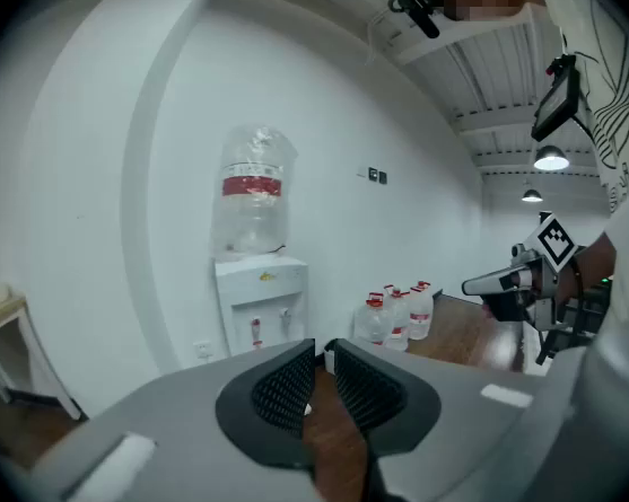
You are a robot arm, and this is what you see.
Of pixel 456,161 and pixel 436,168, the one with the larger depth is pixel 456,161.
Given pixel 424,131 and pixel 468,160, the farther one from the lens is pixel 468,160.
From the viewpoint of this photo, pixel 180,254 is 0.61 m away.
Ranking pixel 278,168 and pixel 429,128 by depth, the farther comes out as pixel 429,128.
The vector from pixel 180,254 to pixel 278,168 has a length of 0.53 m.
